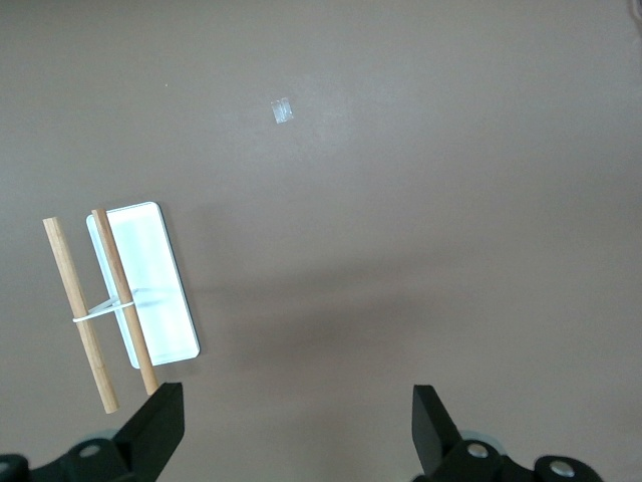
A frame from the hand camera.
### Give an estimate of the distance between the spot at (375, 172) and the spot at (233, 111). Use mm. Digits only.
215

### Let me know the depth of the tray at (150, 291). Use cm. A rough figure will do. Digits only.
57

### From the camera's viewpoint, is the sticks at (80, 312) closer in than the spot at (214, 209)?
Yes

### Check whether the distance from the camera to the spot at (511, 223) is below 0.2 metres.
No

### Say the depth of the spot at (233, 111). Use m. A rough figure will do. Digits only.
0.54

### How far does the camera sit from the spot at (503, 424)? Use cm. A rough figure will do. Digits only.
61

